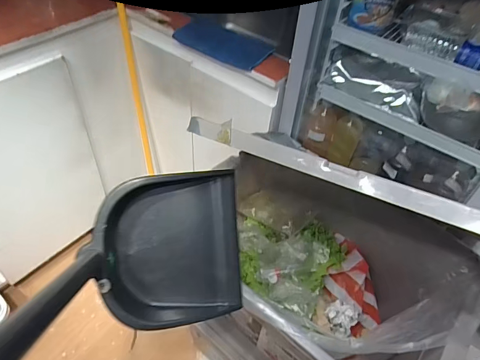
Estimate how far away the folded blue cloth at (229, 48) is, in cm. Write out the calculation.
Edge pixels: (180, 28), (263, 60)
True size ≈ 24.9 cm
Apparent size = √((263 − 180)² + (60 − 28)²) = 89 px
Focal length ≈ 360 px
Distance from the camera = focal length × true size / apparent size = 360 × 24.9 / 89 = 100.7 cm
